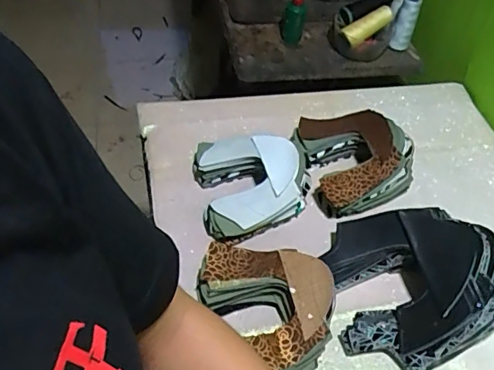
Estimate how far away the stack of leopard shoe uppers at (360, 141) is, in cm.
76.5
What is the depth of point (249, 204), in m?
0.679
